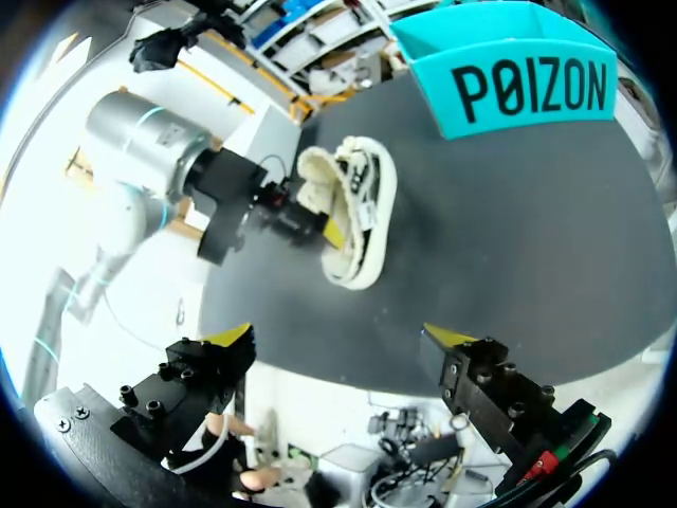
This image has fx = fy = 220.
The spot at pixel 257,328 from the spot at pixel 304,74, distance (centimeters)? Return JSON. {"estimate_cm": 266.3}
Camera-to-spot at pixel 381,355 range (centimeters)? Return JSON. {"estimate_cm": 26.8}
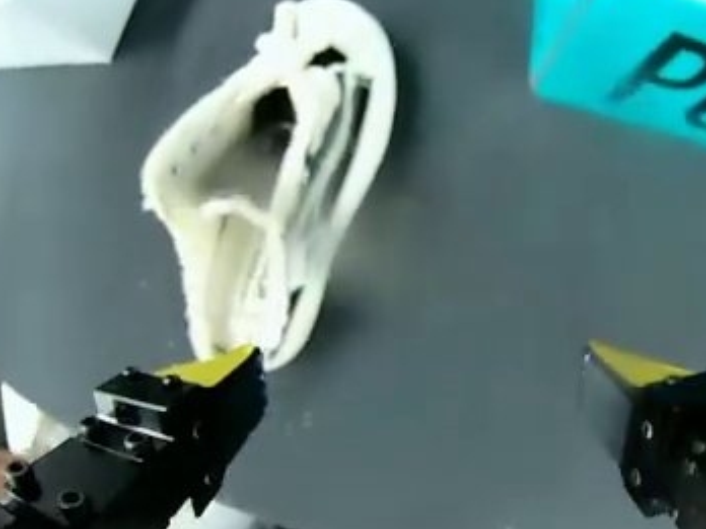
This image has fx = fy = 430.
The spot at pixel 80,88 from the spot at pixel 483,349, distance (centimeters)? Return JSON. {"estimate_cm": 43.7}
Camera-to-spot at pixel 414,96 range (centimeters)? Return JSON. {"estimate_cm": 28.9}
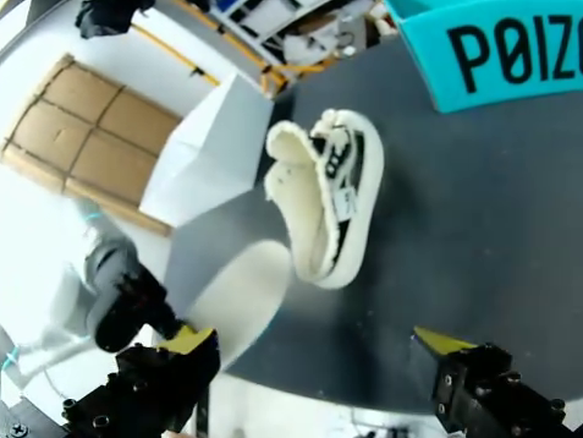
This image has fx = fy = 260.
The spot at pixel 240,38 from the spot at pixel 124,295, distance (centimeters)? Return JSON. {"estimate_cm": 239.8}
Camera-to-spot at pixel 161,147 range (centimeters)? Return JSON. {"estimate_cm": 147.5}
